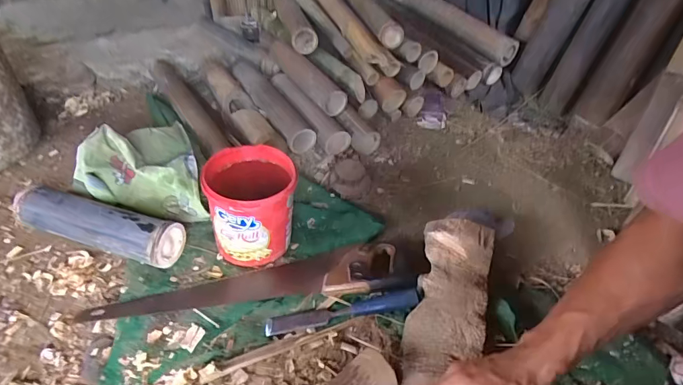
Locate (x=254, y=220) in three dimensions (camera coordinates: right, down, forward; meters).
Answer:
(-0.130, 0.042, 0.613)

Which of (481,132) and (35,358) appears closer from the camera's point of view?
(35,358)

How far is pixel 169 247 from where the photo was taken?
2.192 ft

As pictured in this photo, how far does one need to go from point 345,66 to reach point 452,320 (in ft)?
2.031

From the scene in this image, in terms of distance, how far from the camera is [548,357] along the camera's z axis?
0.384 meters

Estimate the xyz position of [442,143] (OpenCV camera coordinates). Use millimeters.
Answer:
(238, -118, 969)

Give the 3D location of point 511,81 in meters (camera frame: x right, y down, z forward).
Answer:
(0.481, -0.314, 1.155)

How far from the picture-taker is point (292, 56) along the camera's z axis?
0.991 m

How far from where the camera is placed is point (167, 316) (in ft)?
1.932

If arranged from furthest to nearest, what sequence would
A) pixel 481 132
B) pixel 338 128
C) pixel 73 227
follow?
pixel 481 132
pixel 338 128
pixel 73 227

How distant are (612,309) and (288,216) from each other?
17.78 inches

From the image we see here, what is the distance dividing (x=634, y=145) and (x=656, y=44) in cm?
24.7

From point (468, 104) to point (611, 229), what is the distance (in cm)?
47.8

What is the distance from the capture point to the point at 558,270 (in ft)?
2.371

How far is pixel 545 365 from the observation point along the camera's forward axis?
38.2cm

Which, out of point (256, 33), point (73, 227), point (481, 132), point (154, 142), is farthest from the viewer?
point (256, 33)

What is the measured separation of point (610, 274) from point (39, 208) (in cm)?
79.7

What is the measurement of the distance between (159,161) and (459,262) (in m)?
0.555

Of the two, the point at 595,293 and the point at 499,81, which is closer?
the point at 595,293

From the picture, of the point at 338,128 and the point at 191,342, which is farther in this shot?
the point at 338,128

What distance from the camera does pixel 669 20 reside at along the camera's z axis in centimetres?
86.5

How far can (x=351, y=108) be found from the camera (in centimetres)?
94.2

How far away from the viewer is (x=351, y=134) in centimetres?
88.0
